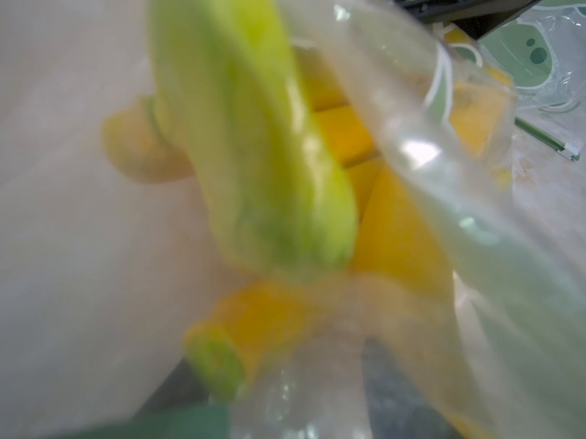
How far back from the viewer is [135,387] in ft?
0.36

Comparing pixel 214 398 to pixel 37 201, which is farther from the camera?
pixel 37 201

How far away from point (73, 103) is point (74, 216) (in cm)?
8.7

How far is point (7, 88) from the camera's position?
0.16 metres

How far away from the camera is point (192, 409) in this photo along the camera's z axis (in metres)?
0.08

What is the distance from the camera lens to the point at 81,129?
160mm

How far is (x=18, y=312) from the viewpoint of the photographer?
0.369ft

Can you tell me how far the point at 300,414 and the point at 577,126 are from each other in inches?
16.34

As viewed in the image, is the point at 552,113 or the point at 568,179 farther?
the point at 552,113

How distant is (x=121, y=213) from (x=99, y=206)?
1.4 centimetres

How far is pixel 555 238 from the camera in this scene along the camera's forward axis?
0.677 feet

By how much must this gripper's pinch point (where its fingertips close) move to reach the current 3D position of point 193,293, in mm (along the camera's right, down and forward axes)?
(-52, -11, 35)

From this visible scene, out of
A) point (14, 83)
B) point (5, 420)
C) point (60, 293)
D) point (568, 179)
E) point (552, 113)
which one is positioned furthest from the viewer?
point (552, 113)

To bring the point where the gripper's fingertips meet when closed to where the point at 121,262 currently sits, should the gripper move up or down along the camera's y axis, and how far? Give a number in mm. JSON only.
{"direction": "up", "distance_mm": 27}

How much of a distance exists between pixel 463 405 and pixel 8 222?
0.26 m

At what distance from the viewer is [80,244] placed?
130 mm

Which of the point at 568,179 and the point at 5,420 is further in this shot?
the point at 568,179

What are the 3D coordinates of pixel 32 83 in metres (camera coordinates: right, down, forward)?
(-0.183, -0.089, 0.167)

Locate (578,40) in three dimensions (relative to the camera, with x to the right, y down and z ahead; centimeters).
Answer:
(33.9, -19.9, 29.3)

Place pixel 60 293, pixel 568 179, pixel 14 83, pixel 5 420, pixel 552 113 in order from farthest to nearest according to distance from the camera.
pixel 552 113 → pixel 568 179 → pixel 14 83 → pixel 60 293 → pixel 5 420

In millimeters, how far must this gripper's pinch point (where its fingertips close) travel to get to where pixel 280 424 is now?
47

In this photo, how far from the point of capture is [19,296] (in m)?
0.12

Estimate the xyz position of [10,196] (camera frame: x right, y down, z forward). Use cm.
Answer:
(-15.7, -1.2, 13.3)

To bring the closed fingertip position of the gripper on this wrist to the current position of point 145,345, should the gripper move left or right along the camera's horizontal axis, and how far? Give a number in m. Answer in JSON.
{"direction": "left", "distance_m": 0.069}

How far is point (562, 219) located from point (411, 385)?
0.25 meters

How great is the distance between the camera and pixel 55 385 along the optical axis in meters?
0.10

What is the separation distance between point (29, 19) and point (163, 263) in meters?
0.23
